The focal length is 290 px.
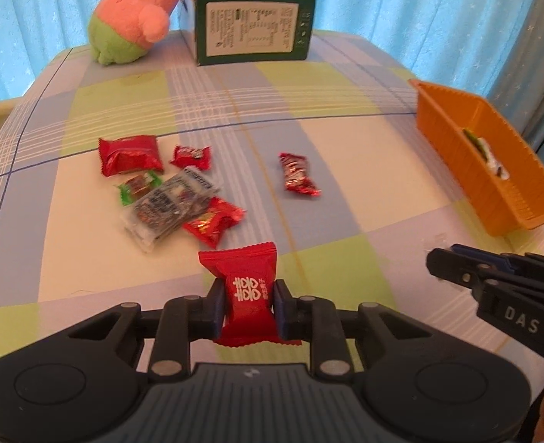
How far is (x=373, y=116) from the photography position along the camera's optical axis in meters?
0.386

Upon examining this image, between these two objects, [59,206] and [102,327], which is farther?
[59,206]

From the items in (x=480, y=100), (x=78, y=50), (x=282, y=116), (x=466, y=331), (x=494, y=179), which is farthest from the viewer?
(x=78, y=50)

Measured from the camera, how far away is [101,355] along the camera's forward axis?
0.057 metres

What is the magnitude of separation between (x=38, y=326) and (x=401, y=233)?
0.339 meters

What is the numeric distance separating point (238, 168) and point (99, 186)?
14.4 centimetres

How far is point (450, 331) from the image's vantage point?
0.211 meters

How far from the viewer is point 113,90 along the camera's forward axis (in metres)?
0.350

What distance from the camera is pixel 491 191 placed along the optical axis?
0.260 m

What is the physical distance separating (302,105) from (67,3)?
787 millimetres

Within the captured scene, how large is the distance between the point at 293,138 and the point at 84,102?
0.304m

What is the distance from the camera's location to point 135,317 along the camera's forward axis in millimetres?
83

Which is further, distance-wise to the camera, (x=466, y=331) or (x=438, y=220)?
(x=438, y=220)

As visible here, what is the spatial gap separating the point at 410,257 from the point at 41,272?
0.337 metres

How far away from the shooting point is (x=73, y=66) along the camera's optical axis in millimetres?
398

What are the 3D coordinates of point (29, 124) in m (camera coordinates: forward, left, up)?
(0.290, 0.348, 0.141)

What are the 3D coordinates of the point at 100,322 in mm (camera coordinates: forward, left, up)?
(76, 54, -33)

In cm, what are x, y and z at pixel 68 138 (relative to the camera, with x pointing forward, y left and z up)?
(28.2, 25.0, 10.2)

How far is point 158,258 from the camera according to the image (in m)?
0.218

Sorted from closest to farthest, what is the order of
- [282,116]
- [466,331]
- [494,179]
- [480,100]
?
[466,331]
[494,179]
[282,116]
[480,100]

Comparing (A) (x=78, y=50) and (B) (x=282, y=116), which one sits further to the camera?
(A) (x=78, y=50)

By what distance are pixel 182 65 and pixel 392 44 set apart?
679 millimetres

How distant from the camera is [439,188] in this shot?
31.8 cm
